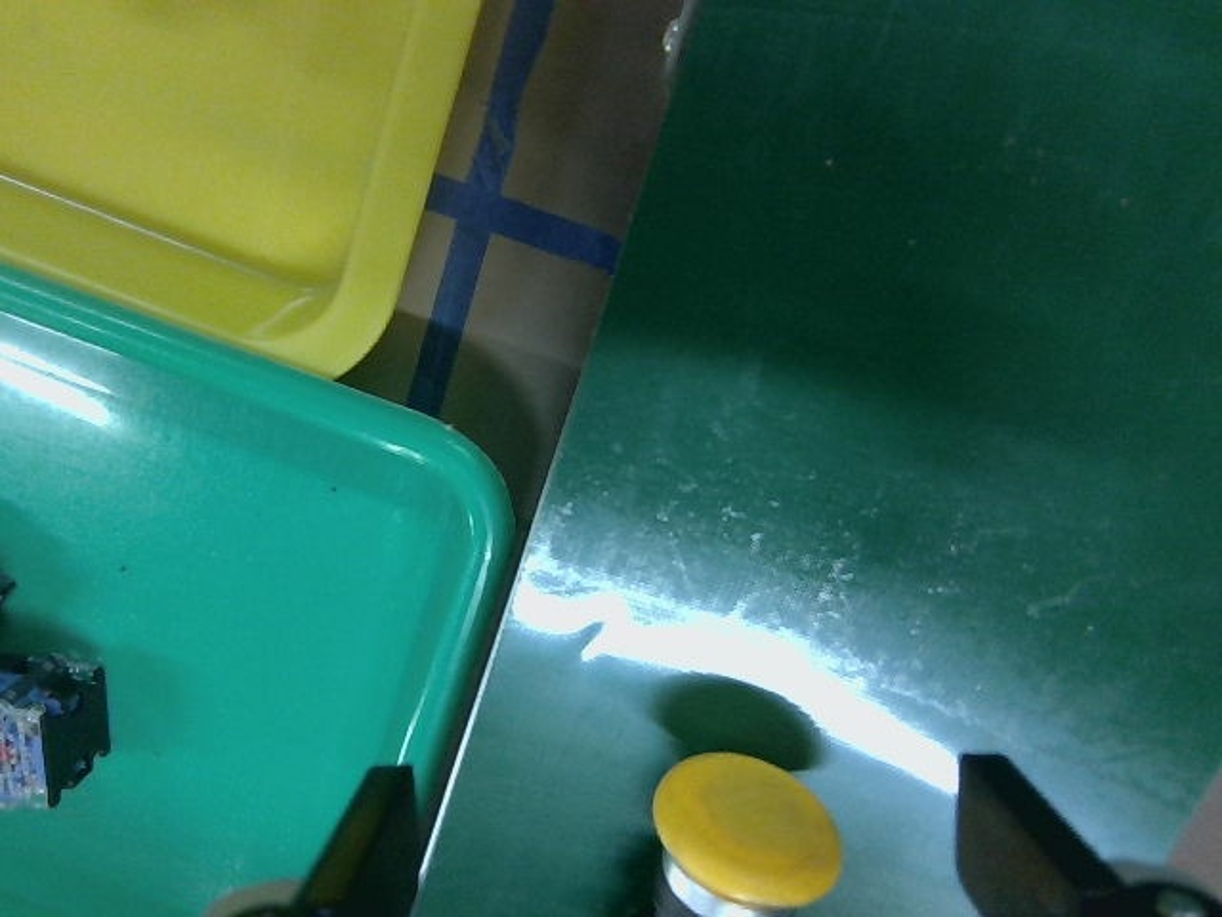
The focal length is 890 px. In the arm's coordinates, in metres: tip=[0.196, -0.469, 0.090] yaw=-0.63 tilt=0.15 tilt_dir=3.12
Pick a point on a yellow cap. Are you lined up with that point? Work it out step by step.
Yellow cap: pixel (749, 828)
Spot straight below the gripper: (688, 701)
Error right in the image ≈ 0.013 m
Error up in the image ≈ -0.018 m
Image right, in the arm's axes = (cos(yaw), sin(yaw)) = (cos(-0.63), sin(-0.63)) = (0.808, -0.589)
Image up, in the arm's axes = (-sin(yaw), cos(yaw)) = (0.589, 0.808)
Move = error right * image right + error up * image up = 0.013 * (0.808, -0.589) + (-0.018) * (0.589, 0.808) = (0.000, -0.022) m
Goal = tip + move = (0.196, -0.469) + (0.000, -0.022) = (0.196, -0.491) m
Length of the move = sqrt(0.000^2 + (-0.022)^2) = 0.022 m
Lined up (within 0.02 m)? 0.022 >= 0.02, so no
